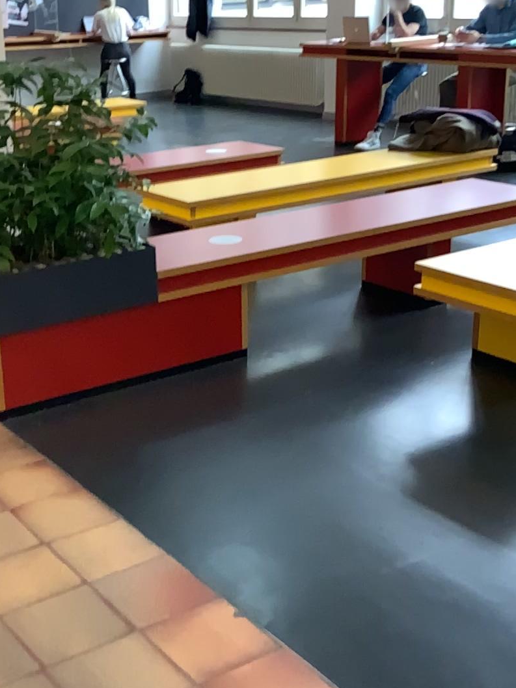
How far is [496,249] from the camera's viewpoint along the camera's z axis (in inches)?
163

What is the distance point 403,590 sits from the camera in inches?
105

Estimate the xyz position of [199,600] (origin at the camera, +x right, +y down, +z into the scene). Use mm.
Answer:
(-147, 638, 2598)

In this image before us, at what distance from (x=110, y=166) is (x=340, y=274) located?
4.36 ft

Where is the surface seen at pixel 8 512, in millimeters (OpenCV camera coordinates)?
(-726, 493, 2993)

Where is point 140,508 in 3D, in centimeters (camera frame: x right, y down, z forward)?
(-34, 48, 304)

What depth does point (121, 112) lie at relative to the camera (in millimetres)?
3717

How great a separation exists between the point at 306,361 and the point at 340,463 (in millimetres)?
927

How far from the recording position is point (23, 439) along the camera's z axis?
11.4 ft

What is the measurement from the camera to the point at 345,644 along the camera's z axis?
2444 mm

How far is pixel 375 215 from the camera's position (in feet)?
15.3

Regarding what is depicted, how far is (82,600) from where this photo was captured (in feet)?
8.45

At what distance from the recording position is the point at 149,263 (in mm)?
4007

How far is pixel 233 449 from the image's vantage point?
11.2 ft
